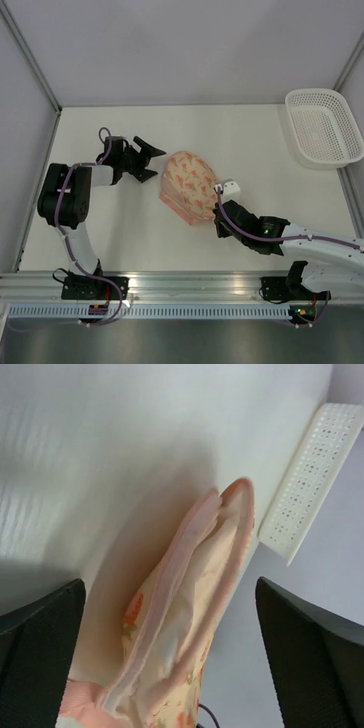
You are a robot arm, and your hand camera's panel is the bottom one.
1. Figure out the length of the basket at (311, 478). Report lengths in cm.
30.4cm end to end.
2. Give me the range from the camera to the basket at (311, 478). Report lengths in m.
Estimated at 0.553m.
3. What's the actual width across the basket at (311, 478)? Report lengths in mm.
Around 89mm across.
